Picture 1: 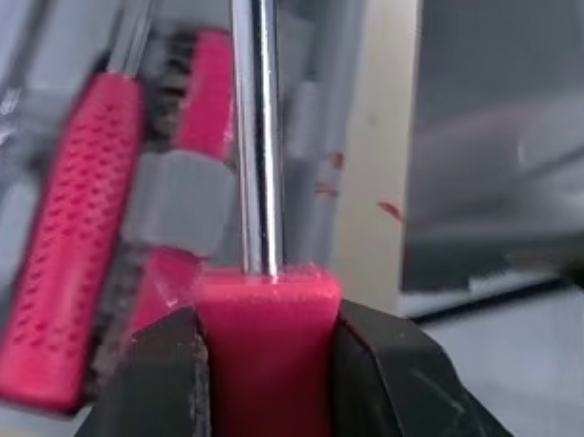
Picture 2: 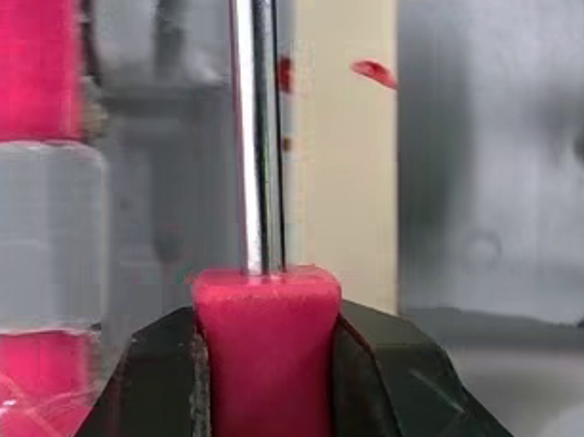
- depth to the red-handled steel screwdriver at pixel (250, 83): 9 cm
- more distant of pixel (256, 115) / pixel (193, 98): pixel (193, 98)
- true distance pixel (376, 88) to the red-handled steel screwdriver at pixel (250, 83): 7 cm
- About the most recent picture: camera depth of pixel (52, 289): 12 cm
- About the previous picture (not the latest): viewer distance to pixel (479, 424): 7 cm
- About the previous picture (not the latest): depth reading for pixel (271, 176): 9 cm
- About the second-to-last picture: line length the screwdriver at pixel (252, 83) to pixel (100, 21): 15 cm
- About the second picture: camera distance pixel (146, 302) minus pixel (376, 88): -2 cm
